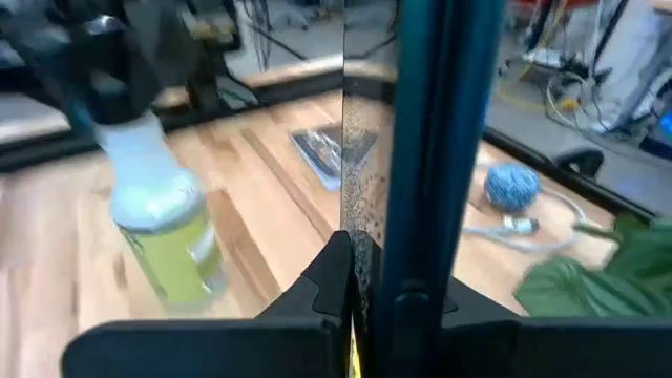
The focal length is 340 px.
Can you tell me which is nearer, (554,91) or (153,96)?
(153,96)

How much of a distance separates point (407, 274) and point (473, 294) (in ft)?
0.076

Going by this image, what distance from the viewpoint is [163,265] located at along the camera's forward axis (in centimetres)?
28.7

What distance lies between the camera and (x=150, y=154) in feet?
0.791

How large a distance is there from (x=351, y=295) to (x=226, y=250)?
353 mm

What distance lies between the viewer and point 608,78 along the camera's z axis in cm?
280.9

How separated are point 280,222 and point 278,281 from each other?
0.303 feet

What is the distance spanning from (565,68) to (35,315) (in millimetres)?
3790

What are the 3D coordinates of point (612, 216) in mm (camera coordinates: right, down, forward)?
(355, 31, 432)

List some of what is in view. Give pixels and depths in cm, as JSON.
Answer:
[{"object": "pale yellow spray bottle", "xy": [163, 236], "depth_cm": 26.7}]

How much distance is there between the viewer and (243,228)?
42.7cm

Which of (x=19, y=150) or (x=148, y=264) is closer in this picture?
(x=148, y=264)

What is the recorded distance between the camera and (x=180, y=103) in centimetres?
66.2

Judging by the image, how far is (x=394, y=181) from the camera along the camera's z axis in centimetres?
4.8

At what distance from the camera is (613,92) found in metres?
2.802

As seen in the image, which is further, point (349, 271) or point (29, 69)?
point (29, 69)

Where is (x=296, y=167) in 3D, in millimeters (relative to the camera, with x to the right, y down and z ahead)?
(-58, -38, 529)

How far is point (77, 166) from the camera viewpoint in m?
0.532
